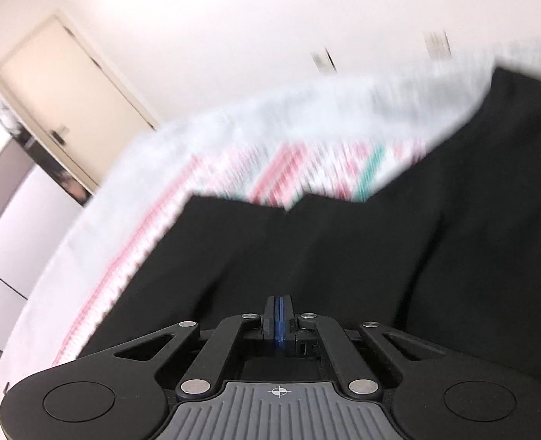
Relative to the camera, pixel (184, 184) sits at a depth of 53 cm.
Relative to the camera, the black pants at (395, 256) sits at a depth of 17 cm.
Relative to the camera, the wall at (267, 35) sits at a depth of 108 cm.
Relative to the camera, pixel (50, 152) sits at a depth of 146 cm.
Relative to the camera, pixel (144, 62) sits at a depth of 164 cm.
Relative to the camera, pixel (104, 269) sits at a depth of 50 cm.
